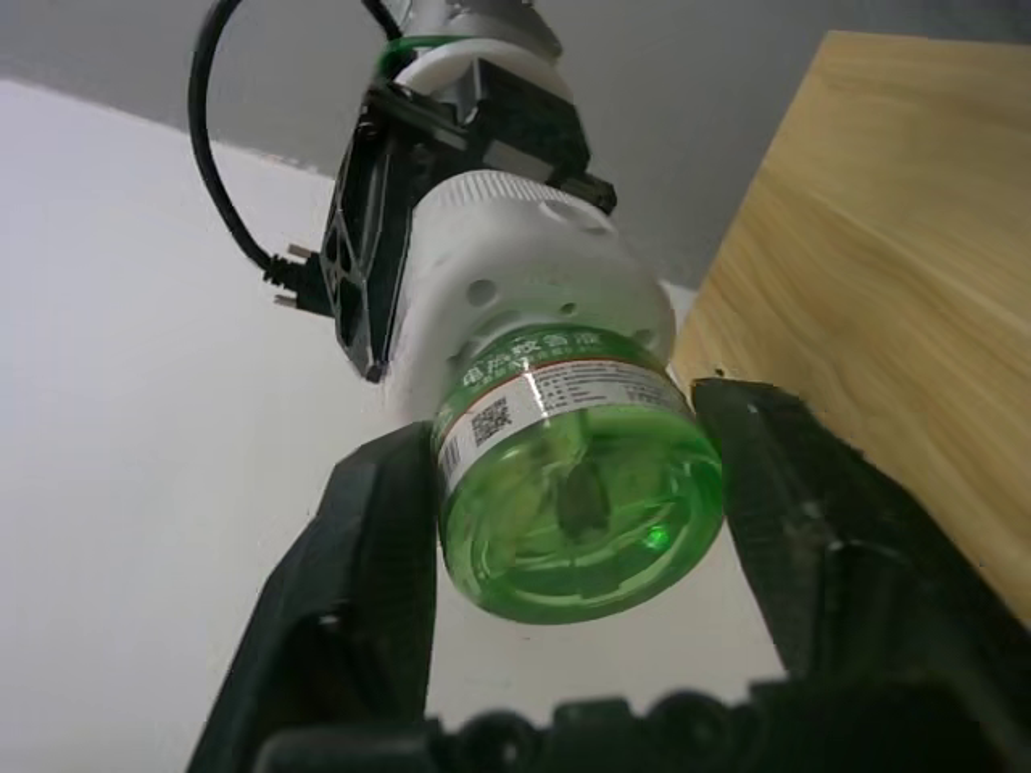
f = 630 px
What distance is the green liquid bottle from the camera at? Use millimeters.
about 84 millimetres
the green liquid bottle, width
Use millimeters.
about 38 millimetres
